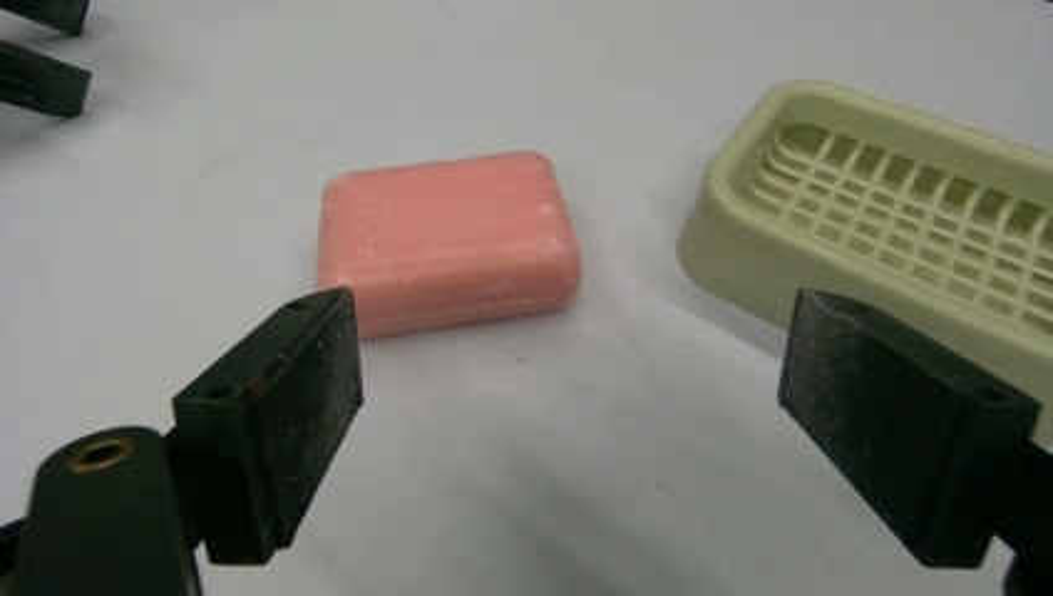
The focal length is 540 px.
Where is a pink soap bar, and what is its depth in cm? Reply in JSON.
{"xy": [448, 244], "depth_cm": 15.7}
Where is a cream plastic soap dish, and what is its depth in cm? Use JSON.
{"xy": [867, 204], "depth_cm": 18.0}
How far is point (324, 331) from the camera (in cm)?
8.2
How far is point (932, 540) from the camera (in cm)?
6.8
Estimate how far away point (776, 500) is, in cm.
14.1
